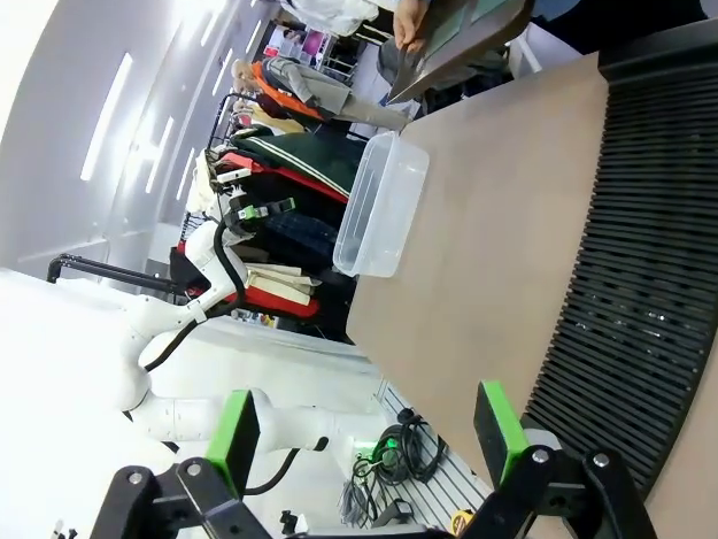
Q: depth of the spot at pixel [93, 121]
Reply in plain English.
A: The depth of the spot at pixel [93, 121] is 261.7 cm.
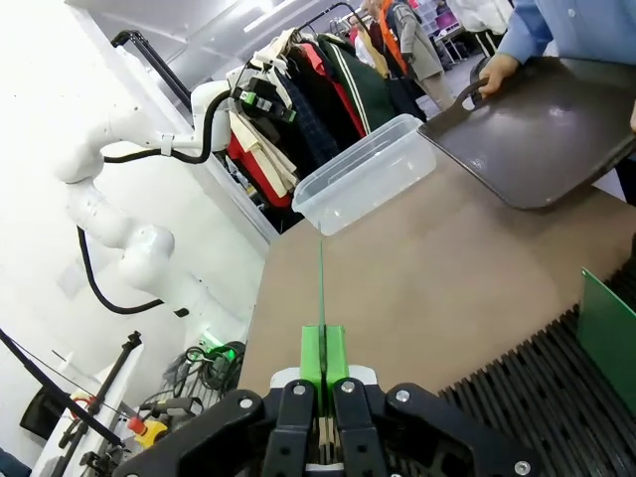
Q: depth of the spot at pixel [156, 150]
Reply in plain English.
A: The depth of the spot at pixel [156, 150] is 86.7 cm.
